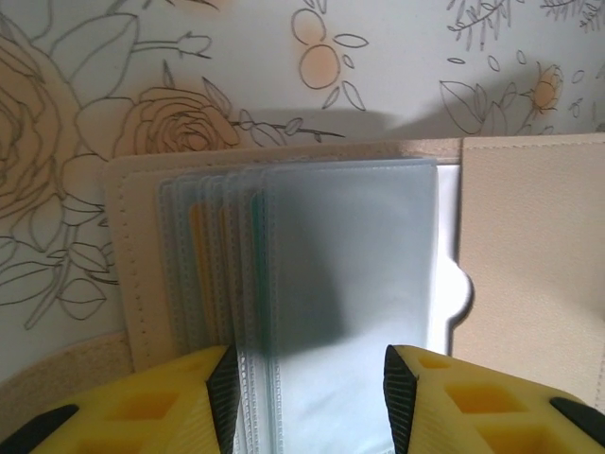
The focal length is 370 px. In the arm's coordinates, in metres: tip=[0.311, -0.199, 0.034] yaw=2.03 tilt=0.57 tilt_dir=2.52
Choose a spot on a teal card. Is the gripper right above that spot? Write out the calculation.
Teal card: pixel (262, 274)
Where the gripper would land: (298, 348)
Gap right in the image: about -0.009 m
Gap up in the image: about 0.022 m
Image right, in the arm's axes = (cos(yaw), sin(yaw)) = (cos(2.03), sin(2.03)) = (-0.443, 0.896)
Image up, in the arm's axes = (-sin(yaw), cos(yaw)) = (-0.896, -0.443)
Move = gap right * image right + gap up * image up = -0.009 * (-0.443, 0.896) + 0.022 * (-0.896, -0.443) = (-0.016, -0.018) m
New position = tip + move = (0.311, -0.199) + (-0.016, -0.018) = (0.295, -0.217) m
Length of the move = sqrt((-0.016)^2 + (-0.018)^2) = 0.024 m
Lined up (within 0.02 m)? 0.024 >= 0.02, so no
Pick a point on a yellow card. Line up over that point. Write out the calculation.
Yellow card: pixel (199, 260)
Where the gripper would land: (298, 348)
Gap right in the image: about -0.023 m
Gap up in the image: about 0.027 m
Image right, in the arm's axes = (cos(yaw), sin(yaw)) = (cos(2.03), sin(2.03)) = (-0.443, 0.896)
Image up, in the arm's axes = (-sin(yaw), cos(yaw)) = (-0.896, -0.443)
Move = gap right * image right + gap up * image up = -0.023 * (-0.443, 0.896) + 0.027 * (-0.896, -0.443) = (-0.014, -0.033) m
New position = tip + move = (0.311, -0.199) + (-0.014, -0.033) = (0.297, -0.232) m
Length of the move = sqrt((-0.014)^2 + (-0.033)^2) = 0.036 m
Lined up before moving (within 0.02 m)? 0.036 >= 0.02, so no
